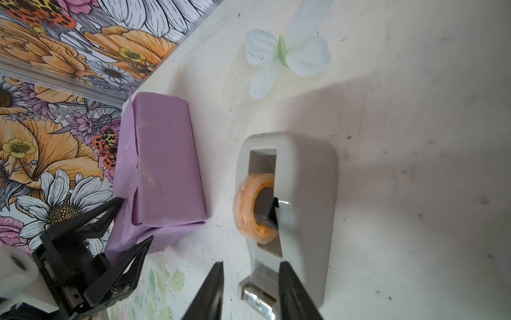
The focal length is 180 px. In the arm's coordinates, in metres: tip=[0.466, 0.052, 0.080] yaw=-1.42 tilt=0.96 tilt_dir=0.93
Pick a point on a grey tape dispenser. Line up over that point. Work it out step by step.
Grey tape dispenser: pixel (304, 171)
Going straight down, the gripper lands at: (284, 257)
Offset right in the image ≈ 0.023 m
Offset up in the image ≈ 0.050 m
Image right, in the arm's axes = (cos(yaw), sin(yaw)) = (cos(-1.42), sin(-1.42)) = (0.150, -0.989)
Image up, in the arm's axes = (-sin(yaw), cos(yaw)) = (0.989, 0.150)
Move = offset right × image right + offset up × image up = 0.023 × (0.150, -0.989) + 0.050 × (0.989, 0.150) = (0.053, -0.015) m
Goal = tip + move = (0.466, 0.052) + (0.053, -0.015) = (0.519, 0.037) m
Distance to move = √(0.053² + (-0.015)²) = 0.055 m
Lined up to begin with (within 0.02 m)? 0.055 ≥ 0.02, so no
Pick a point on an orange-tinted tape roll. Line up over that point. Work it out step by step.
Orange-tinted tape roll: pixel (249, 204)
Going straight down, the gripper lands at: (284, 257)
Offset right in the image ≈ -0.006 m
Offset up in the image ≈ 0.033 m
Image right, in the arm's axes = (cos(yaw), sin(yaw)) = (cos(-1.42), sin(-1.42)) = (0.150, -0.989)
Image up, in the arm's axes = (-sin(yaw), cos(yaw)) = (0.989, 0.150)
Move = offset right × image right + offset up × image up = -0.006 × (0.150, -0.989) + 0.033 × (0.989, 0.150) = (0.032, 0.011) m
Goal = tip + move = (0.466, 0.052) + (0.032, 0.011) = (0.498, 0.063) m
Distance to move = √(0.032² + 0.011²) = 0.034 m
Lined up to begin with (within 0.02 m)? 0.034 ≥ 0.02, so no
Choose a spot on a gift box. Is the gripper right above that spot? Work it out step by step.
Gift box: pixel (169, 160)
Going straight down, the gripper lands at: (284, 257)
Offset right in the image ≈ -0.162 m
Offset up in the image ≈ 0.082 m
Image right, in the arm's axes = (cos(yaw), sin(yaw)) = (cos(-1.42), sin(-1.42)) = (0.150, -0.989)
Image up, in the arm's axes = (-sin(yaw), cos(yaw)) = (0.989, 0.150)
Move = offset right × image right + offset up × image up = -0.162 × (0.150, -0.989) + 0.082 × (0.989, 0.150) = (0.057, 0.173) m
Goal = tip + move = (0.466, 0.052) + (0.057, 0.173) = (0.523, 0.225) m
Distance to move = √(0.057² + 0.173²) = 0.182 m
Lined up (within 0.02 m)? 0.182 ≥ 0.02, so no
